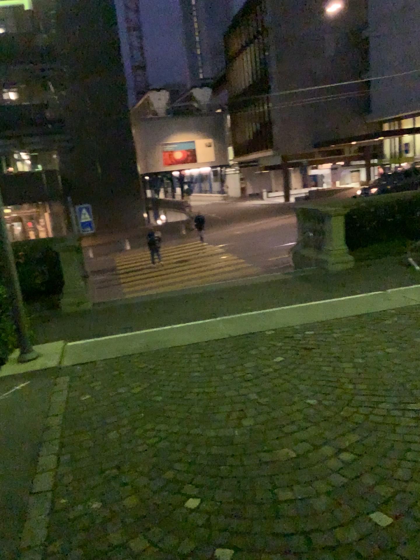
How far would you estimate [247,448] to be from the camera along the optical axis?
275 centimetres

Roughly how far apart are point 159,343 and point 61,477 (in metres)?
2.17

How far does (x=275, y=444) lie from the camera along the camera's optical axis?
109 inches

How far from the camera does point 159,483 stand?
98.3 inches

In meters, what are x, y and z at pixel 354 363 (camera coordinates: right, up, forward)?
(1.17, -0.72, 3.77)

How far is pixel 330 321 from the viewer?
193 inches

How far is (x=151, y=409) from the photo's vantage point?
132 inches

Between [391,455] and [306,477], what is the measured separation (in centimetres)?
50

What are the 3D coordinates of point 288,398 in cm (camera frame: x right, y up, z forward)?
(57, -88, 332)

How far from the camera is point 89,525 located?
2242 mm

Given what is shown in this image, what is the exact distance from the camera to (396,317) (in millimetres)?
4730

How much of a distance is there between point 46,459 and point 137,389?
997 millimetres

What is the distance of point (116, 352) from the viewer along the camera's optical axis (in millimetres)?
4625

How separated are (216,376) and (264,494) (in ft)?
5.06

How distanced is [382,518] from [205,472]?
921 mm

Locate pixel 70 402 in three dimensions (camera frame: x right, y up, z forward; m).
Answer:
(-1.07, -0.99, 3.59)

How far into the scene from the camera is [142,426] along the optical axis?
312cm
